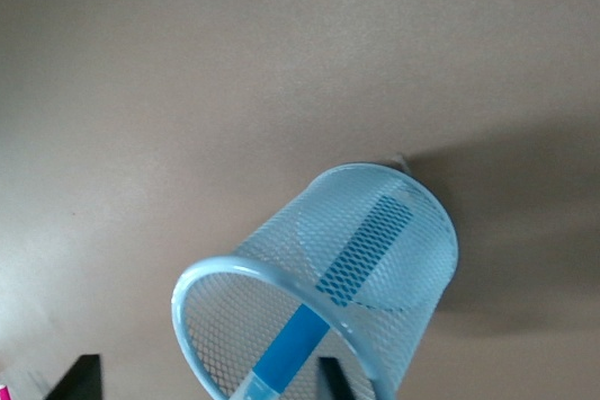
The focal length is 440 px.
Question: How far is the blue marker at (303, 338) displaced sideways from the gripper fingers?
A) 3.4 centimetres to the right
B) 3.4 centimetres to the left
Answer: A

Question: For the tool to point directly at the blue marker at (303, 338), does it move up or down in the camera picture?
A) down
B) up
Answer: B

